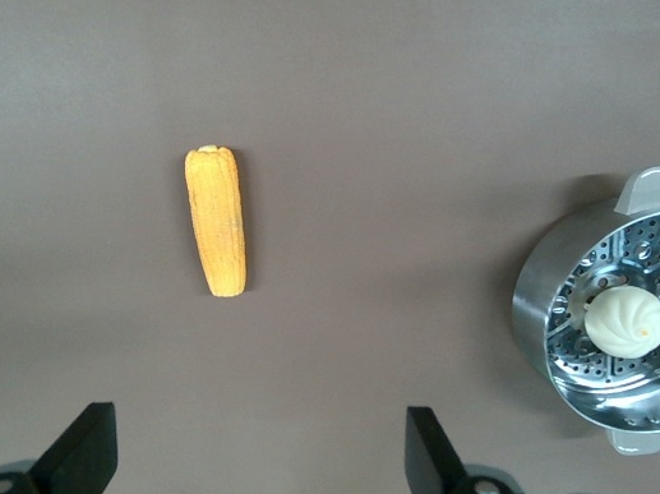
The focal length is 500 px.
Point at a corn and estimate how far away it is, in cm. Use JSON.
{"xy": [211, 171], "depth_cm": 47.5}
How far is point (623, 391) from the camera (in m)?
0.574
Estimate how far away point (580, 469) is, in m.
0.618
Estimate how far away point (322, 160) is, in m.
0.515
